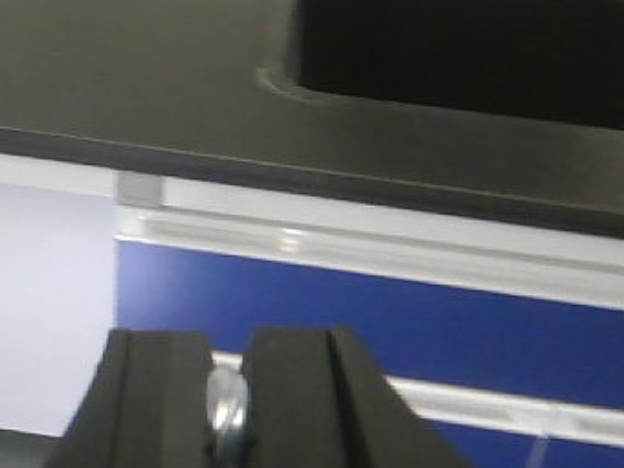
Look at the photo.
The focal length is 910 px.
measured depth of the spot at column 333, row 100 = 785 mm
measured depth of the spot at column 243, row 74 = 801 mm
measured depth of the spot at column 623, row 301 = 747 mm
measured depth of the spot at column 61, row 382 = 1286 mm
